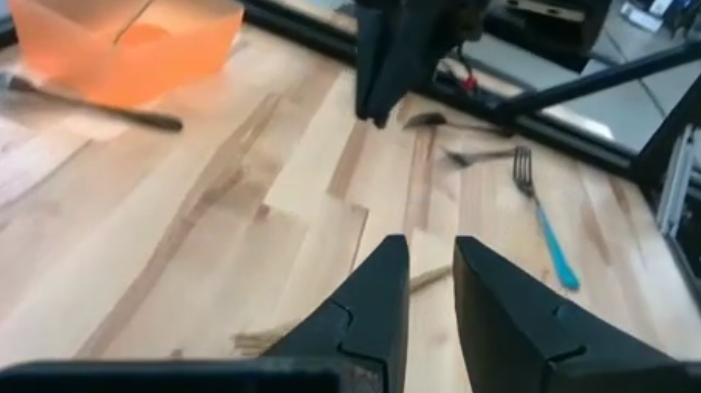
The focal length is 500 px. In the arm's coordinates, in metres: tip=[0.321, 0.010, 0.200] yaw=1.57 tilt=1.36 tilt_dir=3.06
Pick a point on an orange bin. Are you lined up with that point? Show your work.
Orange bin: pixel (132, 79)
Going straight down, the gripper lands: below the picture
Error right in the picture ≈ -0.186 m
Error up in the picture ≈ 0.326 m
Picture right, in the arm's axes = (cos(yaw), sin(yaw)) = (cos(1.57), sin(1.57)) = (0.001, 1.000)
Picture up, in the arm's axes = (-sin(yaw), cos(yaw)) = (-1.000, 0.001)
Move = error right × picture right + error up × picture up = -0.186 × (0.001, 1.000) + 0.326 × (-1.000, 0.001) = (-0.326, -0.186) m
Goal = tip + move = (0.321, 0.010) + (-0.326, -0.186) = (-0.005, -0.176) m
Distance to move = √((-0.326)² + (-0.186)²) = 0.375 m
Lined up (within 0.02 m)? 0.375 ≥ 0.02, so no
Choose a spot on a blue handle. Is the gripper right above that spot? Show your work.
Blue handle: pixel (565, 274)
Going straight down, the gripper lands: below the picture
Error right in the picture ≈ 0.245 m
Error up in the picture ≈ 0.267 m
Picture right, in the arm's axes = (cos(yaw), sin(yaw)) = (cos(1.57), sin(1.57)) = (0.001, 1.000)
Picture up, in the arm's axes = (-sin(yaw), cos(yaw)) = (-1.000, 0.001)
Move = error right × picture right + error up × picture up = 0.245 × (0.001, 1.000) + 0.267 × (-1.000, 0.001) = (-0.267, 0.245) m
Goal = tip + move = (0.321, 0.010) + (-0.267, 0.245) = (0.054, 0.255) m
Distance to move = √((-0.267)² + 0.245²) = 0.362 m
Lined up (within 0.02 m)? 0.362 ≥ 0.02, so no
